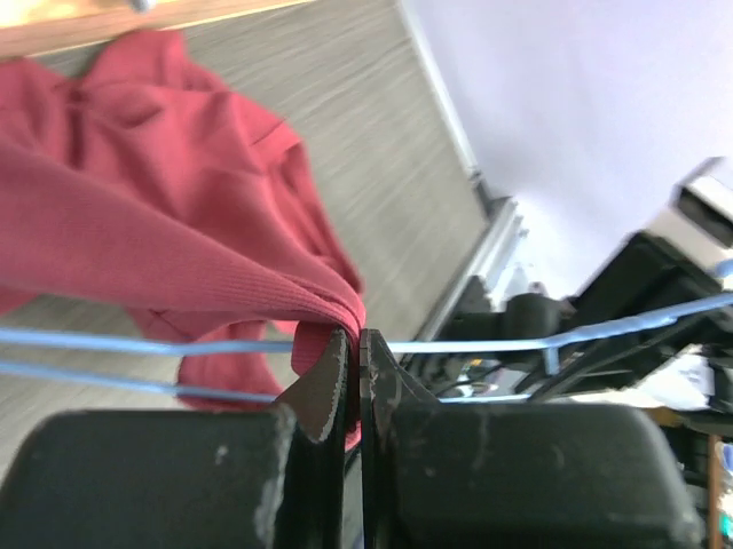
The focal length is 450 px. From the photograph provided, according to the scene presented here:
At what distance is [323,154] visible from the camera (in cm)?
46.5

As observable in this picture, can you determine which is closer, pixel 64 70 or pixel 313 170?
pixel 64 70

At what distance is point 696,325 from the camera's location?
0.265 meters

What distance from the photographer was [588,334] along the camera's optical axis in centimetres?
28.5

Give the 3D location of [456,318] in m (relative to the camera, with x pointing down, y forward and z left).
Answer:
(0.056, 0.604, -0.119)

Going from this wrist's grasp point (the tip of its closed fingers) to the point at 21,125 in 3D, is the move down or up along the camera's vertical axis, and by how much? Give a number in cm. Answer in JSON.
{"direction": "up", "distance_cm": 10.6}

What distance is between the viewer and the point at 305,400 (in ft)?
0.269

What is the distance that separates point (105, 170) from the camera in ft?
0.910

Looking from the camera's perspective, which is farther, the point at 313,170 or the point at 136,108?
the point at 313,170

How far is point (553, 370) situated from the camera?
29.5 centimetres

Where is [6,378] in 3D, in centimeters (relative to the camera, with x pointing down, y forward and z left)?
(5.9, 25.8, 20.9)

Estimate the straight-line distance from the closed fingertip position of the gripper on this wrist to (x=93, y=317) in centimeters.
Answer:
22.7

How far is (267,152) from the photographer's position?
376mm

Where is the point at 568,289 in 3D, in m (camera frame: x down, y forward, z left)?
(0.025, 0.861, -0.386)

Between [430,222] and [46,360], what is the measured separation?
452mm

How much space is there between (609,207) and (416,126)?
36.2cm

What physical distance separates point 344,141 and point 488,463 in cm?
48.8

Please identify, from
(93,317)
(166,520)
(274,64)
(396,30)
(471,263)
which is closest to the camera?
(166,520)

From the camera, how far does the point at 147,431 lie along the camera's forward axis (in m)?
0.033

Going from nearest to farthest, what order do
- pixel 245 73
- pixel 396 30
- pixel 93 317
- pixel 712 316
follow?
pixel 712 316, pixel 93 317, pixel 245 73, pixel 396 30

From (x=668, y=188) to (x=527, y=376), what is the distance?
524 millimetres

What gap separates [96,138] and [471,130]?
60.9 centimetres

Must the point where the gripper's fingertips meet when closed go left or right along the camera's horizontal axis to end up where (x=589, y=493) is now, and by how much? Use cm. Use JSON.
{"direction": "right", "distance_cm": 1.9}

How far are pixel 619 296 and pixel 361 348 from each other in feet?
0.767

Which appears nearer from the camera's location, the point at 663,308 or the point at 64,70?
the point at 663,308

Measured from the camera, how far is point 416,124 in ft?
1.964

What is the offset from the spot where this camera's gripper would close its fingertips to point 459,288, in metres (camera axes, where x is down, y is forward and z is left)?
(-0.002, 0.483, -0.133)
